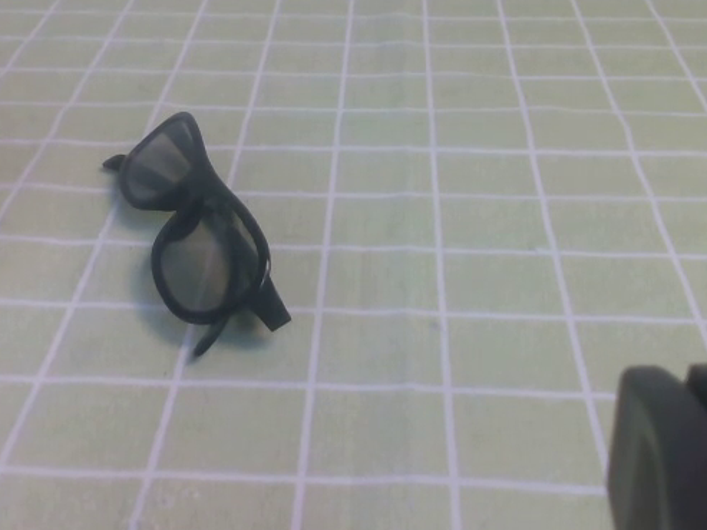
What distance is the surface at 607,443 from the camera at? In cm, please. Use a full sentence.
In this image, the depth of the surface at 607,443 is roughly 28.2 cm.
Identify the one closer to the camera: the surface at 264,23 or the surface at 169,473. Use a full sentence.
Depth-wise, of the surface at 264,23 and the surface at 169,473, the nearer is the surface at 169,473.
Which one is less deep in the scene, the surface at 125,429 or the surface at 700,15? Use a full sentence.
From the camera's viewpoint, the closer of the surface at 125,429 and the surface at 700,15 is the surface at 125,429.
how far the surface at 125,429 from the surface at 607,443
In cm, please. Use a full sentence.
distance from the surface at 125,429 to the surface at 607,443 is roughly 15.8 cm
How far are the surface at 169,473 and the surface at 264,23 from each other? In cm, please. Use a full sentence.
The segment joining the surface at 169,473 and the surface at 264,23 has a length of 34.4 cm.
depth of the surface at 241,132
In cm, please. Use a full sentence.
The distance between the camera and the surface at 241,132 comes out to 43.9 cm.
